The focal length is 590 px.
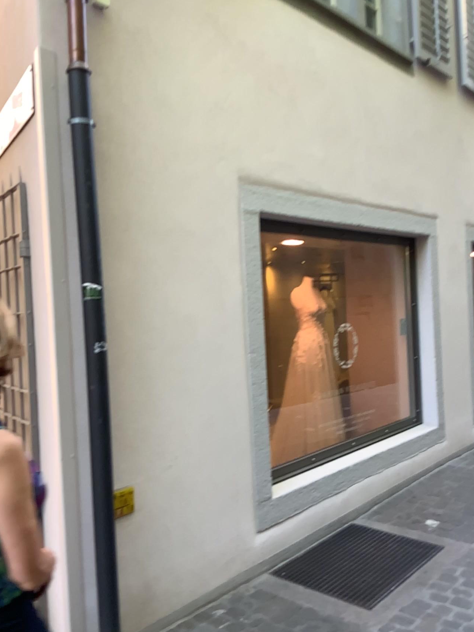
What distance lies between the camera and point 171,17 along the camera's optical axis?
2.92m

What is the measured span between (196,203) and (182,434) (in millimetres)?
1184

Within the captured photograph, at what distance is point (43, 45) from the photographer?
8.00 feet

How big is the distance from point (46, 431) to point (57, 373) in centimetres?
34

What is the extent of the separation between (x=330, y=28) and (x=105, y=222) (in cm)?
245

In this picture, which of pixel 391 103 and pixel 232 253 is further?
pixel 391 103

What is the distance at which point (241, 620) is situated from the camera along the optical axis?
282 centimetres

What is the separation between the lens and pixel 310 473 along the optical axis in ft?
12.8

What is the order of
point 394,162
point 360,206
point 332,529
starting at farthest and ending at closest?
point 394,162 > point 360,206 > point 332,529

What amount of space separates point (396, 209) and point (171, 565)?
10.2 ft

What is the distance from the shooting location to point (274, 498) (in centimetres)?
350

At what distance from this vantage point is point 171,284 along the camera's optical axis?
2.89 m

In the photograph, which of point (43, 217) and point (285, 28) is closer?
point (43, 217)

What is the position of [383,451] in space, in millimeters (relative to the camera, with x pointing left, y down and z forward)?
(-1120, 1038, 4510)

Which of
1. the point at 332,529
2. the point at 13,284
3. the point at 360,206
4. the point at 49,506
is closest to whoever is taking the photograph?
the point at 49,506

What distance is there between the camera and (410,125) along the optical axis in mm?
4868

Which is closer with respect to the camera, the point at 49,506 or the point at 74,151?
the point at 74,151

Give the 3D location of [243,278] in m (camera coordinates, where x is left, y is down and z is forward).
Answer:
(-0.04, -0.21, 3.33)

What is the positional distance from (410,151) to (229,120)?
217 centimetres

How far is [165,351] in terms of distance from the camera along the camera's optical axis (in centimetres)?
286

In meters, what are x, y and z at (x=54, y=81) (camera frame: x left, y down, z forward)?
(0.75, -0.97, 2.41)

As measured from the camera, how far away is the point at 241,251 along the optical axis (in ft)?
10.9

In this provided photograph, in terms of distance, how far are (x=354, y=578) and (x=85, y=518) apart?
61.9 inches
